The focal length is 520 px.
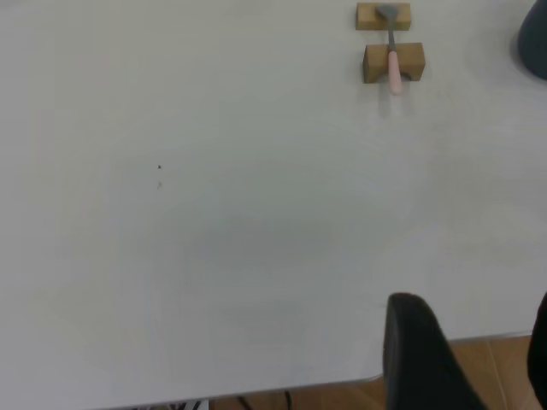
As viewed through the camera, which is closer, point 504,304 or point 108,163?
point 504,304

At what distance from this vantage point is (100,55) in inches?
24.47

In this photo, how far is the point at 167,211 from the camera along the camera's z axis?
530mm

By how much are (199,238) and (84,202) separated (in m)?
0.128

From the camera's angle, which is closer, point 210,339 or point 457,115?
point 210,339

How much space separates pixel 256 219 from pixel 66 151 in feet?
0.728

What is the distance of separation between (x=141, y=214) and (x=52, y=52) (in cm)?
25.1

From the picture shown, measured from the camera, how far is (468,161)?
54.3 centimetres

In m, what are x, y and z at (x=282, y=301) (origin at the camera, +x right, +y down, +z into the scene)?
(0.003, 0.084, 0.486)

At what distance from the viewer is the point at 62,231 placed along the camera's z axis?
52.4 cm

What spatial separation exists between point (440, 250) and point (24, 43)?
535mm

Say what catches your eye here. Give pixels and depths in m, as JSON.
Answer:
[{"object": "spoon", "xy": [391, 51], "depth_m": 0.563}]

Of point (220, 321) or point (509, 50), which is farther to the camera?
point (509, 50)

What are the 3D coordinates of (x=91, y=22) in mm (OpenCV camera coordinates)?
(-230, -231, 645)

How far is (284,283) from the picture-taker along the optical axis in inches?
19.41

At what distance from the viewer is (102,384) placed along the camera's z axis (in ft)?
1.507

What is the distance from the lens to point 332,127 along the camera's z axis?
1.861 ft

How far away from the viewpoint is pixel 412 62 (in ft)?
1.853
